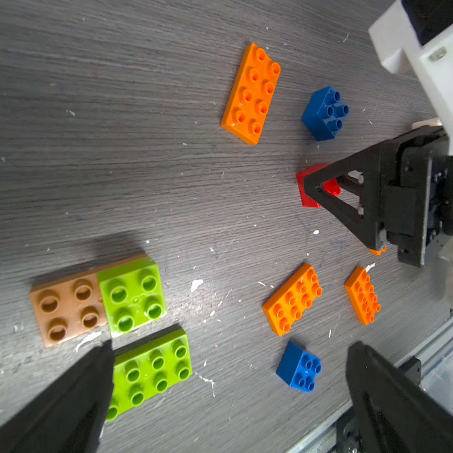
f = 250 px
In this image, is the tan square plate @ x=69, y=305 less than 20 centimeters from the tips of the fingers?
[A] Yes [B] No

A

